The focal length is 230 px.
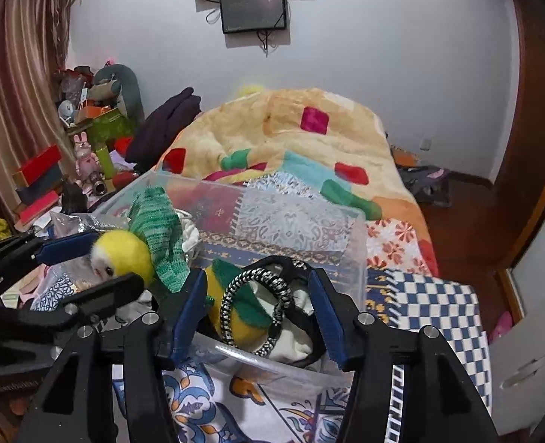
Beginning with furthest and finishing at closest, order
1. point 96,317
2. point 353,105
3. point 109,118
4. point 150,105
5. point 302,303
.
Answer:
point 150,105 > point 109,118 > point 353,105 > point 302,303 > point 96,317

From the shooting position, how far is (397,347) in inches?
2.55

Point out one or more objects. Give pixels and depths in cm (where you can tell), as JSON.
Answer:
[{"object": "wall screen", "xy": [253, 10]}, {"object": "quilted blanket", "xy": [281, 138], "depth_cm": 61.4}, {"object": "checked cloth", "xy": [431, 307], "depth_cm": 19.7}, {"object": "black-and-white braided band", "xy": [253, 307]}]

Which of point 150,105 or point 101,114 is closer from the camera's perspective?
point 101,114

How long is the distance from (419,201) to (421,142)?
512mm

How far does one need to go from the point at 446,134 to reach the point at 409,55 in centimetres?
65.6

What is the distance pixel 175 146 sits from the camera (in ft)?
2.223

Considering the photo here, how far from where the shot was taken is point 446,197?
3.926ft

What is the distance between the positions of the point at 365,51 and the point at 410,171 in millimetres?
799

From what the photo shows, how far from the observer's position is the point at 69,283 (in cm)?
19.5

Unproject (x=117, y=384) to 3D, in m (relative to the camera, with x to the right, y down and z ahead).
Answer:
(-0.127, 0.139, 0.125)

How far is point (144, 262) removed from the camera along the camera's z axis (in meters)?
0.132

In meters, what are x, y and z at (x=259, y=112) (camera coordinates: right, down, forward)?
(-0.038, -0.345, 0.677)

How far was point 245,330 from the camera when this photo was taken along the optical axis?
0.447 ft

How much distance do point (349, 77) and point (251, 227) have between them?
141.6 centimetres

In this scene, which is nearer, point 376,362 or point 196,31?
point 376,362

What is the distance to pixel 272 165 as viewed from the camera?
0.504m

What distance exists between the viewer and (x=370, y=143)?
2.161 feet
